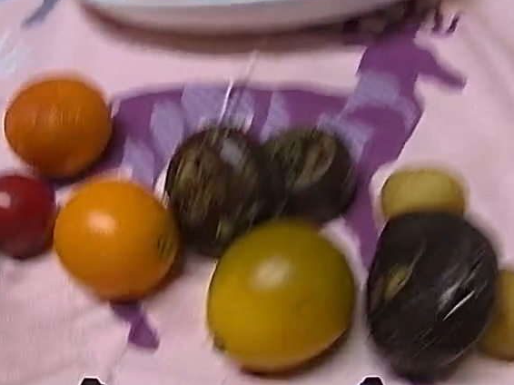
To fit around the yellow fruit at <283, 289>, the fingers should spread 1.5in.
Relative to the camera, the yellow fruit at <283, 289> sits at a depth of 5.2in.
The range from the camera to the orange at <56, 121> is 7.9in.
